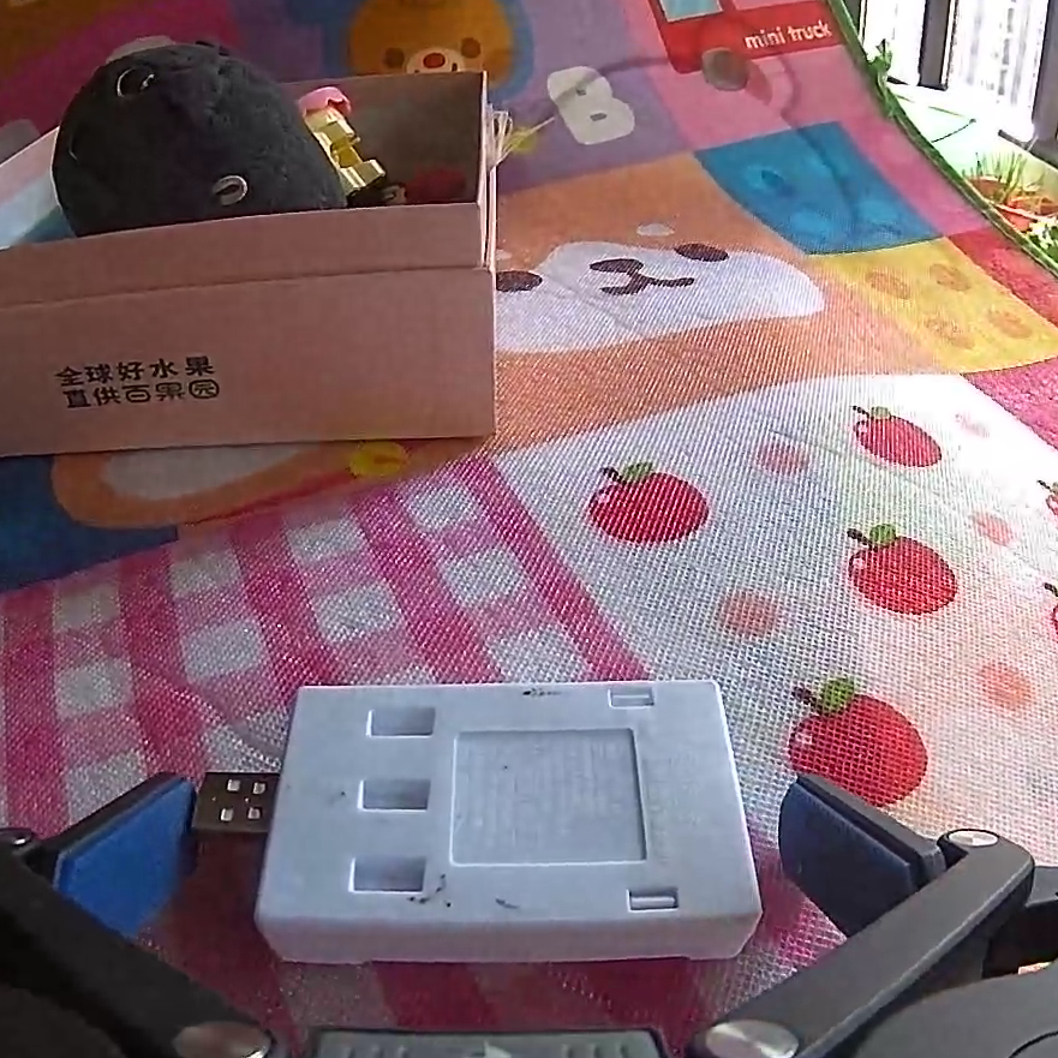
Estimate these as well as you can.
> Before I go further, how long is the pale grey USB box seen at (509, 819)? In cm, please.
close to 6.7cm
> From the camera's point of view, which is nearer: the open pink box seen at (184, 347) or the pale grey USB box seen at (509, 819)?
The pale grey USB box.
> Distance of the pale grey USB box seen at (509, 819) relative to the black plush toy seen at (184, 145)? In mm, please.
~177mm
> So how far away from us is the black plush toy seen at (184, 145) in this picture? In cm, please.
Around 19.6cm.
